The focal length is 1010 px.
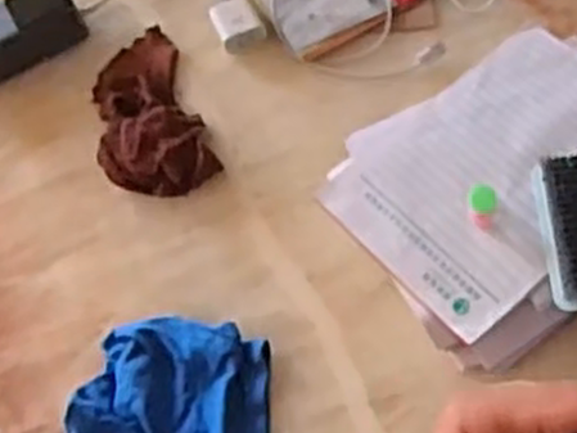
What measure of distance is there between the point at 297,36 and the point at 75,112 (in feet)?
0.720

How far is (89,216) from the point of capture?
0.924 meters

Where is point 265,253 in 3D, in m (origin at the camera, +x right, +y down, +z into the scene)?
(-0.019, 0.031, 0.872)

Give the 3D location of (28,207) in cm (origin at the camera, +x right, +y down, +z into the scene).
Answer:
(-22.9, -0.9, 93.7)

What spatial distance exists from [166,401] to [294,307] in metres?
0.124

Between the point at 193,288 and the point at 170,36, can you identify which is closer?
the point at 193,288

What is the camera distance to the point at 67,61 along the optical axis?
1005 millimetres

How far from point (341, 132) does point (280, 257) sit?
0.129 m

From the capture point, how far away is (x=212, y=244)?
0.884 meters

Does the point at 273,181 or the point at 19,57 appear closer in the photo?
the point at 273,181

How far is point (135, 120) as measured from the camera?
0.921 meters

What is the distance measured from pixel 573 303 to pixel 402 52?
31.1 centimetres

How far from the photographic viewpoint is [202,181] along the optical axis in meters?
0.904

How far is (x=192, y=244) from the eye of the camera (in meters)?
0.888

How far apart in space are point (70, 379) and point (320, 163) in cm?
27.4

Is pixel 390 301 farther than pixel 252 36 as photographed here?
No

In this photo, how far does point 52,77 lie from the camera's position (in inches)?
39.38

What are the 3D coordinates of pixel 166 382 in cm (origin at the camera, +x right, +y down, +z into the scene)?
(-9.4, 12.9, 81.9)

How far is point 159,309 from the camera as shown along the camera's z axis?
87.3 cm

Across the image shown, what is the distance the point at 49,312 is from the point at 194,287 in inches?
4.85

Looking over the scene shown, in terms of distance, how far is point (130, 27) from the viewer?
39.67 inches
